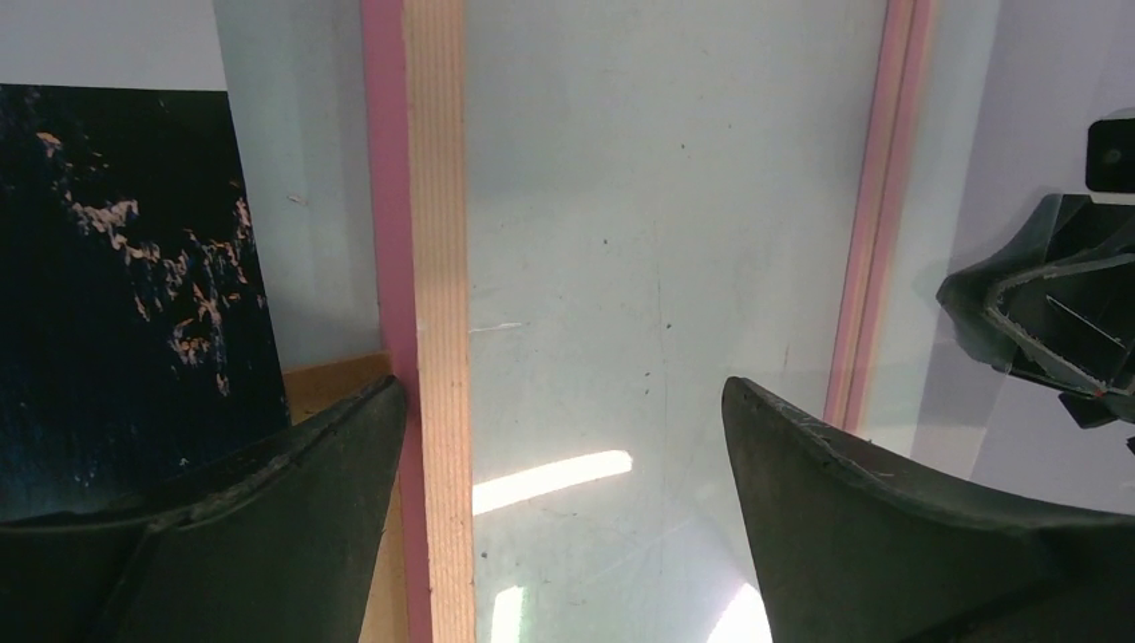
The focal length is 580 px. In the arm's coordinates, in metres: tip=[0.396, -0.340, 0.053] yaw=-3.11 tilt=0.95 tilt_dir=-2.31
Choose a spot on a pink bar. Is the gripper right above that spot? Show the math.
Pink bar: pixel (384, 47)
Spot straight below the gripper: (471, 356)
Gap right in the image ≈ -0.027 m
Gap up in the image ≈ 0.083 m
Image right, in the arm's axes = (cos(yaw), sin(yaw)) = (cos(-3.11), sin(-3.11)) = (-1.000, -0.032)
Image up, in the arm's axes = (-sin(yaw), cos(yaw)) = (0.032, -1.000)
Move = gap right · image right + gap up · image up = -0.027 · (-1.000, -0.032) + 0.083 · (0.032, -1.000) = (0.030, -0.082) m
Goal = tip + move = (0.396, -0.340) + (0.030, -0.082) = (0.426, -0.422) m
Length of the move = √(0.030² + (-0.082)²) = 0.087 m
Lined up (within 0.02 m)? 0.087 ≥ 0.02, so no
